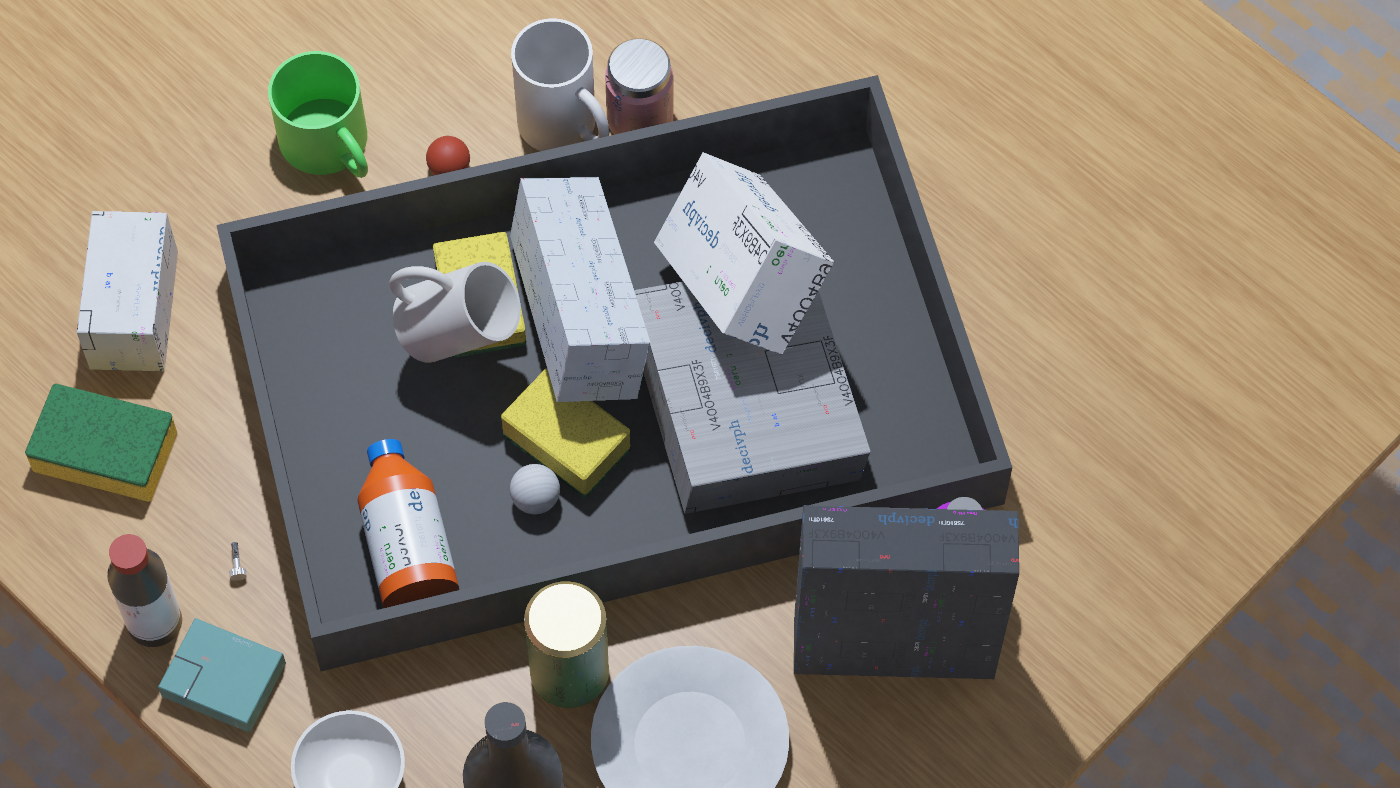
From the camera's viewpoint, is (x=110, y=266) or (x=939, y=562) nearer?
(x=939, y=562)

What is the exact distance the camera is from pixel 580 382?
270.0 centimetres

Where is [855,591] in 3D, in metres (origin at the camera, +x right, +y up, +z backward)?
(0.122, -0.155, -2.527)

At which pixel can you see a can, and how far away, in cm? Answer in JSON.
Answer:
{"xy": [567, 644], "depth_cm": 256.9}

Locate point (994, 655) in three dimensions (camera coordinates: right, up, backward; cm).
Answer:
(24.2, -21.5, -264.0)

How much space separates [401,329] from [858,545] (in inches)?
18.93

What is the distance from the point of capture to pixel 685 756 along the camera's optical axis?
8.701 ft

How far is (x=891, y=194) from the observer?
2877 mm

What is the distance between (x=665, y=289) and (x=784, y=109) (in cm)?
21.1

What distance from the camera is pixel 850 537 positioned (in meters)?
2.500

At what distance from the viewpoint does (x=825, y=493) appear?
2.760 meters

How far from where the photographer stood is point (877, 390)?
110.42 inches

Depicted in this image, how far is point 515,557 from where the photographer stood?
273.2cm

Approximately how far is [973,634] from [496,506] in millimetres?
436

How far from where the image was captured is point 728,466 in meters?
2.697

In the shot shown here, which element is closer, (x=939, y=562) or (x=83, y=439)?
(x=939, y=562)

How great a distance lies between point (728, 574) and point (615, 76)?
0.458 m

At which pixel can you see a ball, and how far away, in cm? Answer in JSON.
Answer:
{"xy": [447, 155], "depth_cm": 286.8}
